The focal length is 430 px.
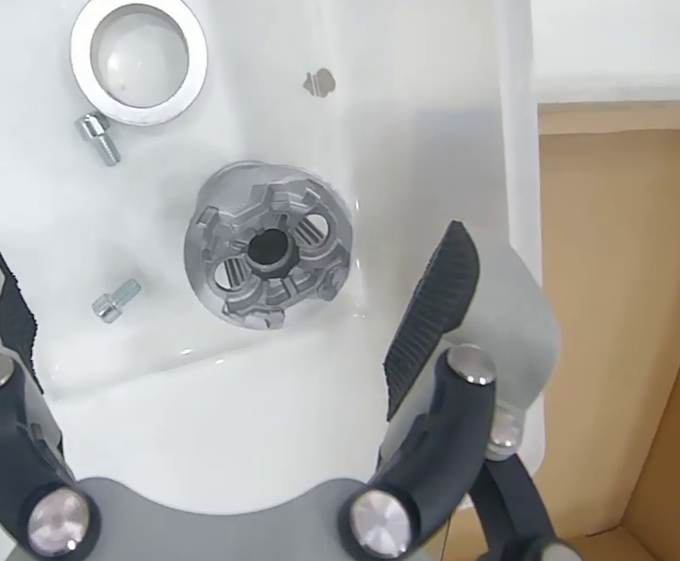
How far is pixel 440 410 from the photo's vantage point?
8.0 centimetres

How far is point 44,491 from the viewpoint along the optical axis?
6.0cm

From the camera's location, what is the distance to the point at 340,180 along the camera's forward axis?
201 mm

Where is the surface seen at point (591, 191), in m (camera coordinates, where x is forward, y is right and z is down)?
(0.250, 0.132, -0.047)

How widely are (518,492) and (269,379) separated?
166mm

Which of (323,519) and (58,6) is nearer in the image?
(323,519)

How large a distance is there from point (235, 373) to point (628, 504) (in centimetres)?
32.2

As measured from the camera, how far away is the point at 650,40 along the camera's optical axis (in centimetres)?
22.8

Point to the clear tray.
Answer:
(499,94)

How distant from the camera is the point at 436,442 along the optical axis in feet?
0.25

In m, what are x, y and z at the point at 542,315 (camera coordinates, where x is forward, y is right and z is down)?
(0.094, 0.038, 0.006)

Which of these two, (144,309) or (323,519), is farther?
(144,309)

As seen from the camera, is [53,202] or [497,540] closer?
[497,540]

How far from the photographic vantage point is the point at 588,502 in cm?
36.9

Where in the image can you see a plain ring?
(140, 52)

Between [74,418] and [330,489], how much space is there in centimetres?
20.0

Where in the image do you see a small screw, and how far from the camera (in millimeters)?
(117,301), 192 millimeters

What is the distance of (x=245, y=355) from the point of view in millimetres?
228

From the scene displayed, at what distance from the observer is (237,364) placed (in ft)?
0.75

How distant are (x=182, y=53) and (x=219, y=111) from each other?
0.03 m
